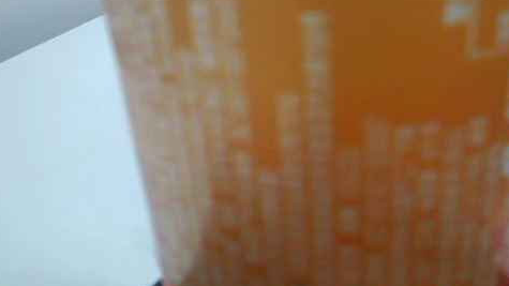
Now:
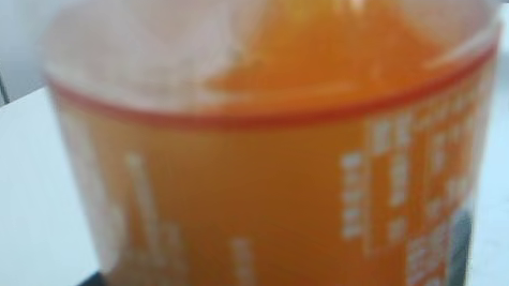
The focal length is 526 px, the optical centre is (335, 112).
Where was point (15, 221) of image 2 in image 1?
out of view
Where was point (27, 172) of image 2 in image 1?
out of view
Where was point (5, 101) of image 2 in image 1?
out of view
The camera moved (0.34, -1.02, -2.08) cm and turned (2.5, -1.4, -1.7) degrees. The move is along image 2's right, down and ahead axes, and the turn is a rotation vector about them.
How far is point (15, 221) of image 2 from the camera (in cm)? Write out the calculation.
Same point in image 1: out of view, so can't triangulate
Depth ≈ 28.8 cm
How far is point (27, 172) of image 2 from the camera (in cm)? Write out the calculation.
Same point in image 1: out of view, so can't triangulate
Depth ≈ 33.0 cm
